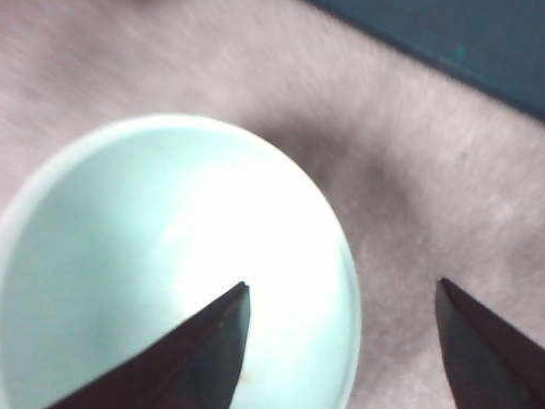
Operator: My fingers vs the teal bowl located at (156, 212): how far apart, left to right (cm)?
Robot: 7.3 cm left
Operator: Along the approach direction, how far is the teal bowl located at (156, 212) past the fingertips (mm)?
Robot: 68 mm
